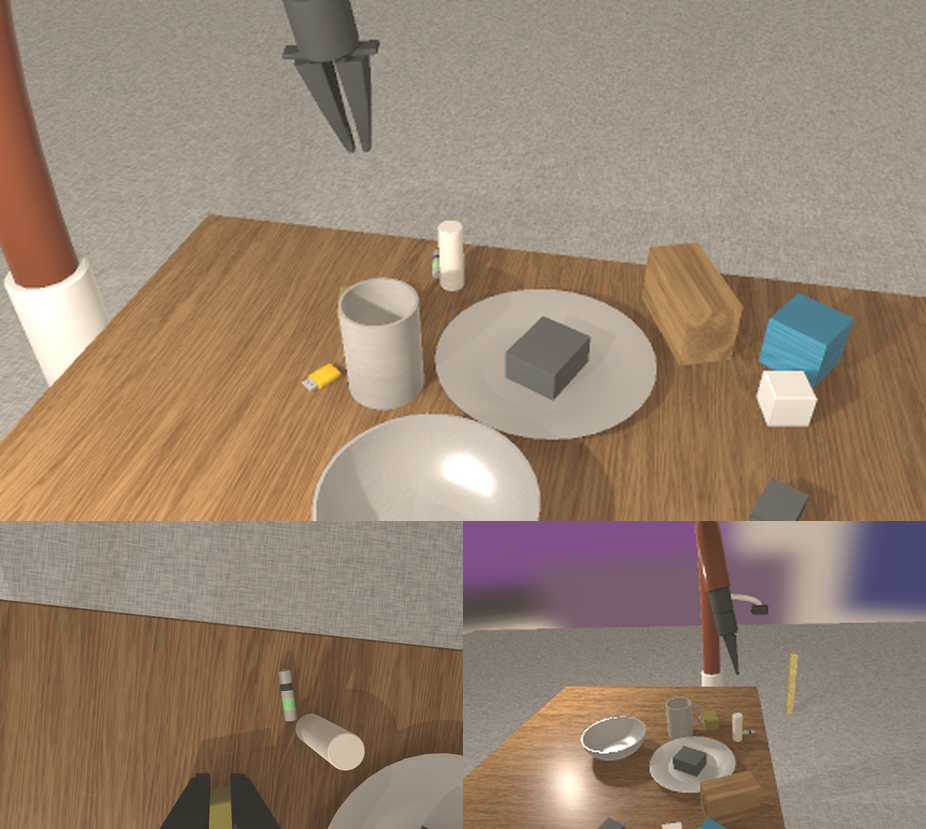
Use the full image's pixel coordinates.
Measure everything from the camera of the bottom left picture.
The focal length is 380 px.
> Left or right of the gripper: the battery? Answer in a sentence.
Aligning the TCP with the battery requires a shift to the right.
> How far is the battery beyond where the jaws currently end, along the gripper axis in cm? Answer in a sentence.
The along-axis distance from the fingertips to the battery works out to 15.7 centimeters.
> Along the gripper's axis, how far is the cylinder ahead of the jaws in cm? Answer in a sentence.
Depth-wise, along the approach, the cylinder lies in front of the fingers by 8.7 centimeters.
> aim check on the cylinder, tolerance 4.1 centimeters
No.
